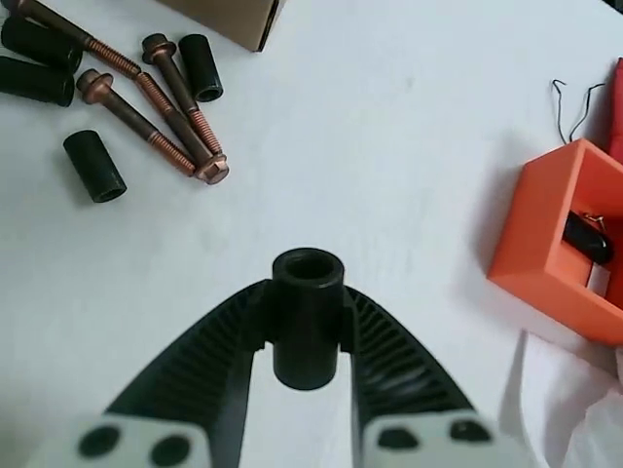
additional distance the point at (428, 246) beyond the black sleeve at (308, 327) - 6.6 in
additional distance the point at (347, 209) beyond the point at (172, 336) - 1.9 in
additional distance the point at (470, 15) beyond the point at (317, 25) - 1.8 in
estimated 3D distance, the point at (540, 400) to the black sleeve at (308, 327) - 9.4 in
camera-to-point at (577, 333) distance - 12.4 in
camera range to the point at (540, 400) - 11.4 in
